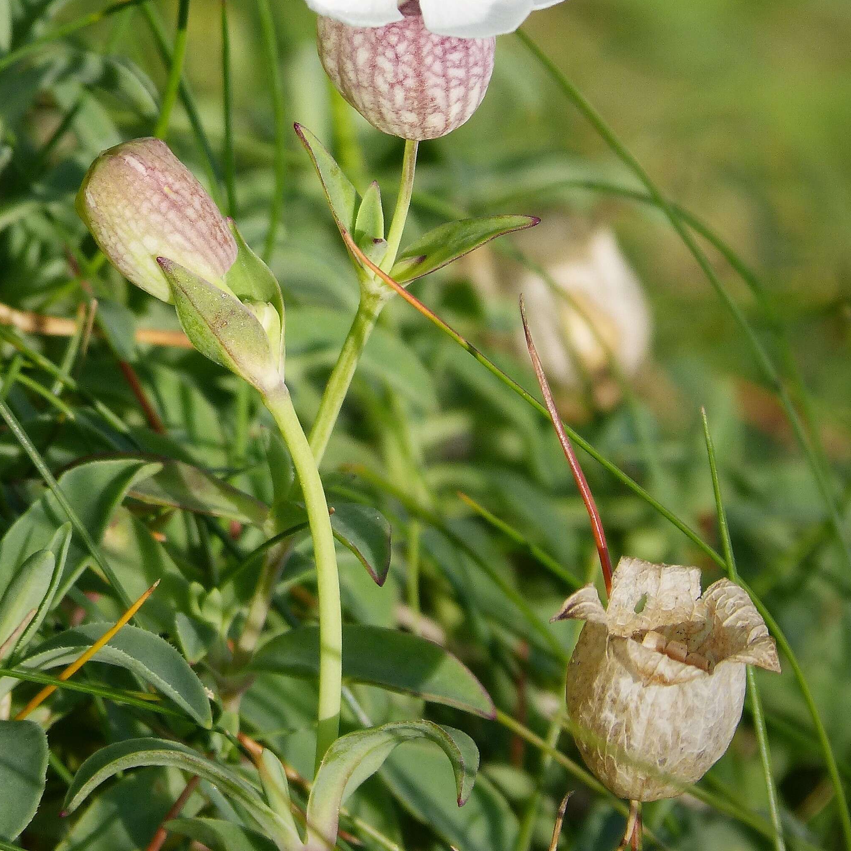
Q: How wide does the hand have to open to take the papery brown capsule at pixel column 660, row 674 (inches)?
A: 0.5 inches
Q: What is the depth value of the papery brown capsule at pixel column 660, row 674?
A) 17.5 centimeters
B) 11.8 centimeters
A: B
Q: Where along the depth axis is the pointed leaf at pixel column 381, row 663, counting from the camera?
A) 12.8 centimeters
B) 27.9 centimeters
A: A
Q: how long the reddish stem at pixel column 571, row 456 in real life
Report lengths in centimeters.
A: 2.1 centimeters
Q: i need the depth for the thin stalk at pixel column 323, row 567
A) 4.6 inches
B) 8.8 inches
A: A
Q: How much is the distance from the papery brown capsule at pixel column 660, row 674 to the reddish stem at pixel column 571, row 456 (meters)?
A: 0.016 meters
